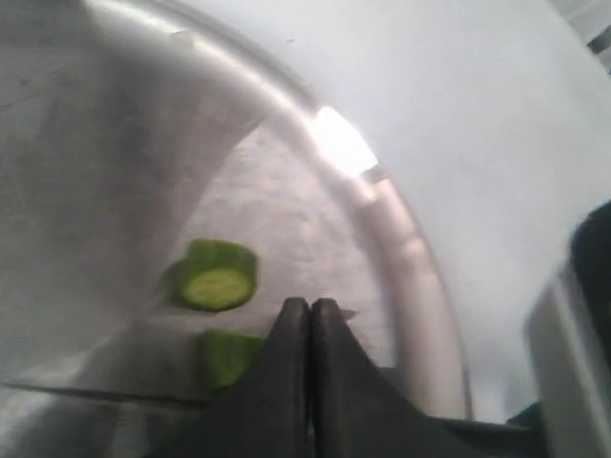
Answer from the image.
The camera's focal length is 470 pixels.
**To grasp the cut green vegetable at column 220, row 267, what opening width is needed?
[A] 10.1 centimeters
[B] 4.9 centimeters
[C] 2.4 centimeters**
C

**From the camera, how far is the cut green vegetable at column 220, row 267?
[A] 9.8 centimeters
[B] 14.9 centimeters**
B

